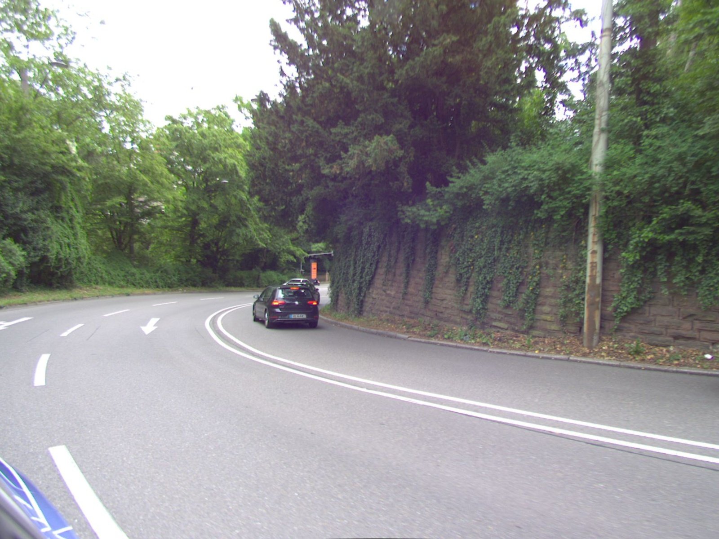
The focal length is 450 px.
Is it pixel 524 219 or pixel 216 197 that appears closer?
pixel 524 219

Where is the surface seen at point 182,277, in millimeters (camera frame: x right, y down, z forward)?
(-14362, 649, 37310)

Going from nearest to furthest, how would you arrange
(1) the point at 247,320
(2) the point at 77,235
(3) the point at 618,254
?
(3) the point at 618,254 < (1) the point at 247,320 < (2) the point at 77,235

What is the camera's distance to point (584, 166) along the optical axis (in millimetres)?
8946

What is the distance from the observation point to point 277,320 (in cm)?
1393

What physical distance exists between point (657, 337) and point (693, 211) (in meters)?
2.40

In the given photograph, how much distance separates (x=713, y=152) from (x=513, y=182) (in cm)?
347

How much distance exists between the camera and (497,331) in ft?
35.1

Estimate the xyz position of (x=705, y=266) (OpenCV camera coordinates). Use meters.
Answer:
(6.19, -0.05, 7.71)

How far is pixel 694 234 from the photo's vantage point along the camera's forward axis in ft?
24.0

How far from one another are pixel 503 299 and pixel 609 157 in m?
3.84

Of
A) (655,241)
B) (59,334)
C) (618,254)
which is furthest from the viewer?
(59,334)

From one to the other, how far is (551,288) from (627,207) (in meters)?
2.26

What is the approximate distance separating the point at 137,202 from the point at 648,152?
3100 centimetres

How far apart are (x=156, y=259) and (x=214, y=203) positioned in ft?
36.9

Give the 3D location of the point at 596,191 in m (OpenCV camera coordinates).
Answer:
(4.64, -1.49, 8.55)

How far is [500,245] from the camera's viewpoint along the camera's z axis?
10741mm

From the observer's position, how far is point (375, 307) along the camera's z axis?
1546 centimetres

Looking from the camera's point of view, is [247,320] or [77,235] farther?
[77,235]

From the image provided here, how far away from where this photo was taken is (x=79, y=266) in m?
25.5

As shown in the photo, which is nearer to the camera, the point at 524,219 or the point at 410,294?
the point at 524,219

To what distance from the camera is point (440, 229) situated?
12584 millimetres

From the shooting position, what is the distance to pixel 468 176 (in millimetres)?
11958
